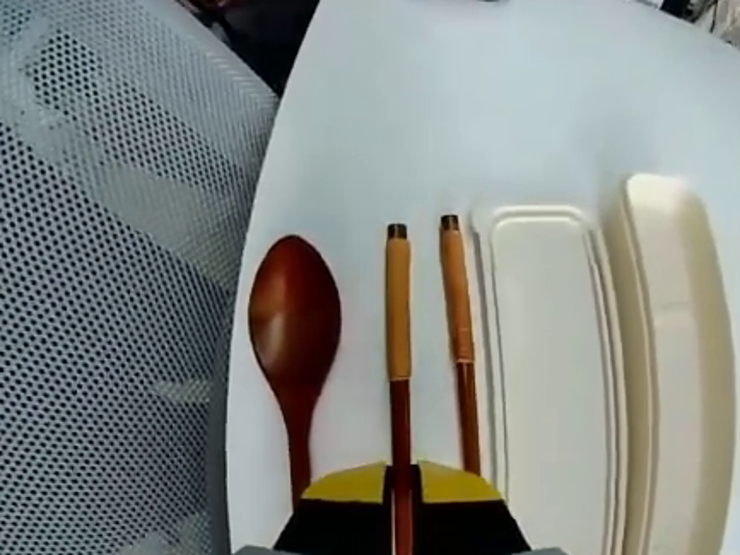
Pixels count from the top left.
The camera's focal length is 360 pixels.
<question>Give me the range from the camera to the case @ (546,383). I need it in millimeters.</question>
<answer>about 128 mm</answer>
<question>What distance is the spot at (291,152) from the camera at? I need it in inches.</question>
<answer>about 7.2 in</answer>
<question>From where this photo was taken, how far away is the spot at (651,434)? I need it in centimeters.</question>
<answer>about 10.3 cm</answer>
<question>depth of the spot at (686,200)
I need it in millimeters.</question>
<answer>about 122 mm</answer>
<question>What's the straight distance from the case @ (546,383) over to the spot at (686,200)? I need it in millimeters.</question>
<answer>about 116 mm</answer>
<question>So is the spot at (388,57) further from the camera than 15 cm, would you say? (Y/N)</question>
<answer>Y</answer>
